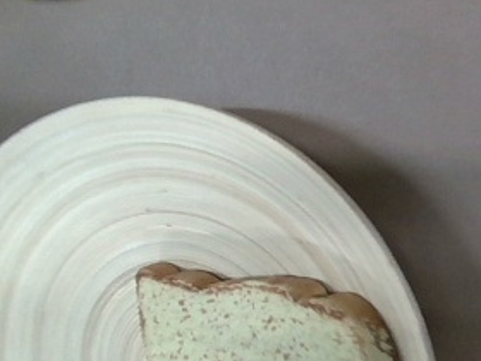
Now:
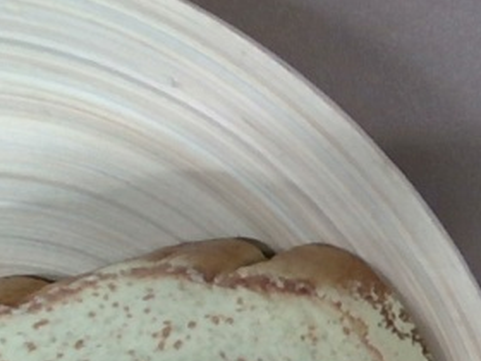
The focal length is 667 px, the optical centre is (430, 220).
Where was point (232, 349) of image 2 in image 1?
[299, 338]
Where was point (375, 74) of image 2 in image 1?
[407, 204]
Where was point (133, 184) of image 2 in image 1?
[270, 238]
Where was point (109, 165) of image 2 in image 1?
[260, 226]
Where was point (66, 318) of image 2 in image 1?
[223, 301]
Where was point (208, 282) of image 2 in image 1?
[294, 301]
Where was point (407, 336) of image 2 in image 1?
[386, 351]
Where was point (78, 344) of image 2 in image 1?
[226, 316]
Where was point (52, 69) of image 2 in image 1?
[244, 177]
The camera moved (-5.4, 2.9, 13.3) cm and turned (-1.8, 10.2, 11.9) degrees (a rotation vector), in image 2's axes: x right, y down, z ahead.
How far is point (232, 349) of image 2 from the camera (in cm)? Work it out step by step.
Match in image 1: (299, 338)
Lens distortion: small
Without the rotation = (299, 338) rotated by (1.8, -10.2, -11.9) degrees = (199, 360)
Parallax in x = 199 - 232 = -33 px
Pixels from centre = 199 - 430 = -231 px
Depth = (focal length · move right - pixels from centre · move ahead) / parallax = (667 · (-5.4) - (-231) · 13.3) / (-33) = (-3601.8 - (-3072.3)) / (-33) = -529.5 / (-33) = 16.0 cm
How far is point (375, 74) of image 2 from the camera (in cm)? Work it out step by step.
Match in image 1: (407, 204)
Lens distortion: small
Without the rotation = (407, 204) rotated by (1.8, -10.2, -11.9) degrees = (282, 200)
Parallax in y = 200 - 74 = 126 px
Pixels from centre = 200 - 220 = -20 px
Depth = (focal length · move down - pixels from centre · move ahead) / parallax = (667 · 2.9 - (-20) · 13.3) / 126 = (1934.3 - (-266)) / 126 = 2200.3 / 126 = 17.5 cm
